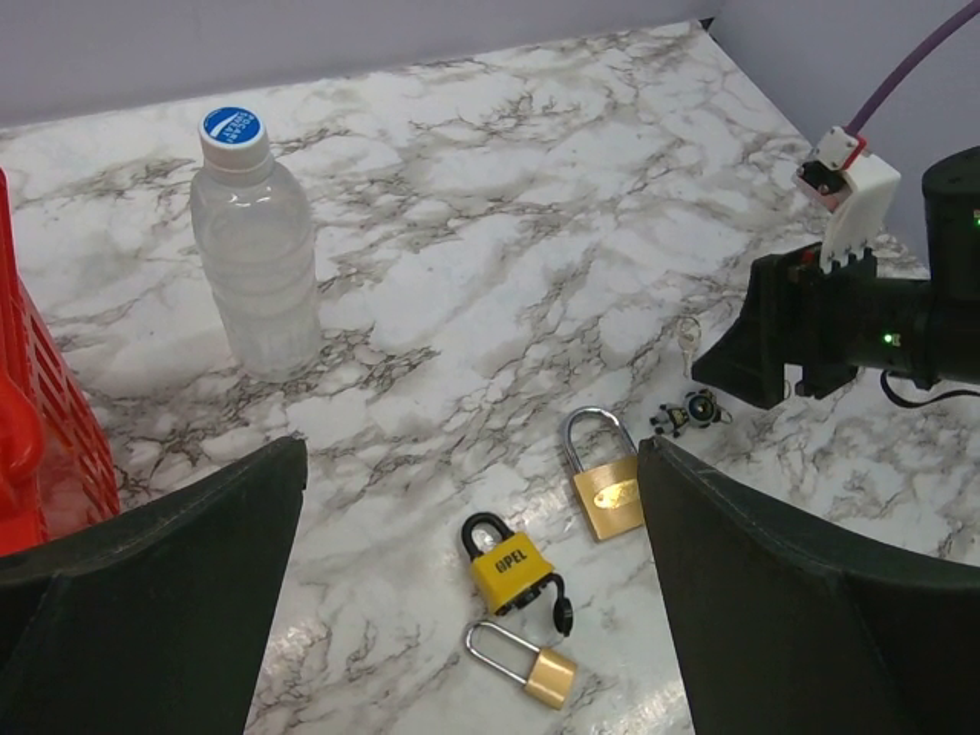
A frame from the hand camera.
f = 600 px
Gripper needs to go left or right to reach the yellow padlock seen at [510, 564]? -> right
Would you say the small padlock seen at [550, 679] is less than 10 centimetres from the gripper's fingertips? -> no
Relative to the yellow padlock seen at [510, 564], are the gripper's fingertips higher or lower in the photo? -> higher
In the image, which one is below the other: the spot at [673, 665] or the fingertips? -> the spot at [673, 665]
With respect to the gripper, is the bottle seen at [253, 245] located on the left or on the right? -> left
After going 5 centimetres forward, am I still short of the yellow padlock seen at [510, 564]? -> yes
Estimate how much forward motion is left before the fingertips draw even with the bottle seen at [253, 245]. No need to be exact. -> 17 centimetres
